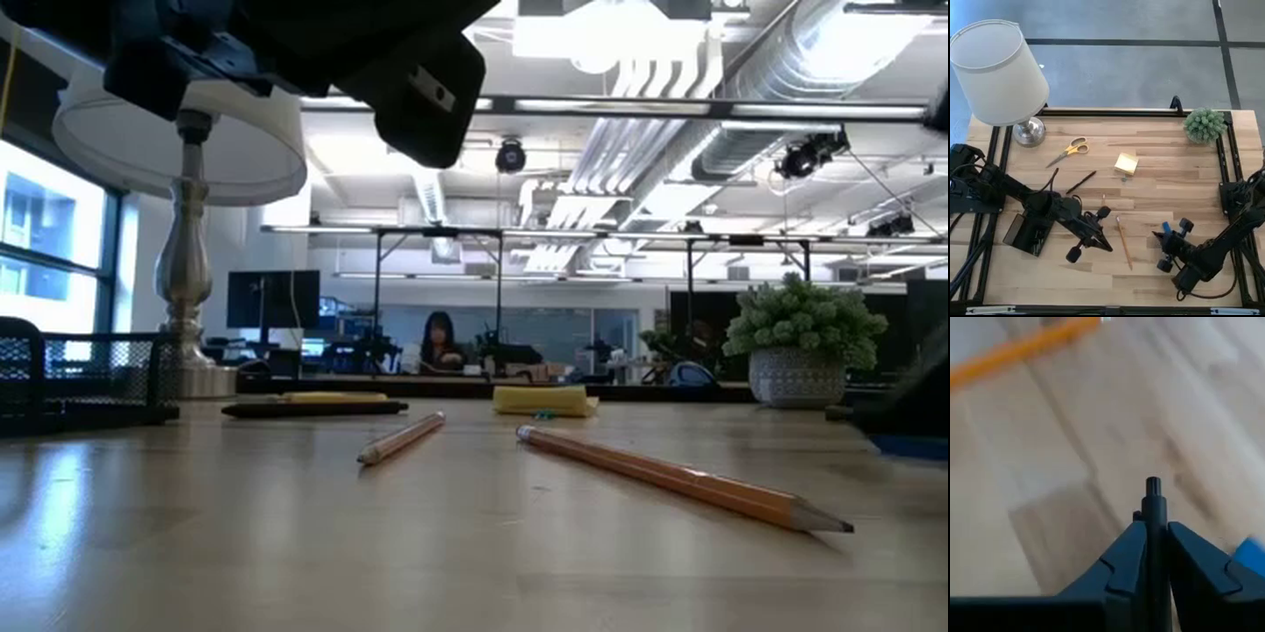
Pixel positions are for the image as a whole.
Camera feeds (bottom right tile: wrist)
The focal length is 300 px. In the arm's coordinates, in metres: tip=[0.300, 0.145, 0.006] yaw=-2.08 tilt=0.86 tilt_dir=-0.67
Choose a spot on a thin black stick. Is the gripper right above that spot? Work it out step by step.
Thin black stick: at (1153, 491)
Going straight down, the gripper lands at: (1147, 547)
Offset right in the image ≈ -0.001 m
Offset up in the image ≈ 0.017 m
Image right, in the arm's axes = (cos(yaw), sin(yaw)) = (cos(-2.08), sin(-2.08)) = (-0.487, -0.873)
Image up, in the arm's axes = (-sin(yaw), cos(yaw)) = (0.873, -0.487)
Move = offset right × image right + offset up × image up = -0.001 × (-0.487, -0.873) + 0.017 × (0.873, -0.487) = (0.015, -0.007) m
Target = tip + move = (0.300, 0.145) + (0.015, -0.007) = (0.315, 0.138) m
Length of the move = √(0.015² + (-0.007)²) = 0.017 m
Lined up (within 0.02 m)? 0.017 < 0.02, so yes
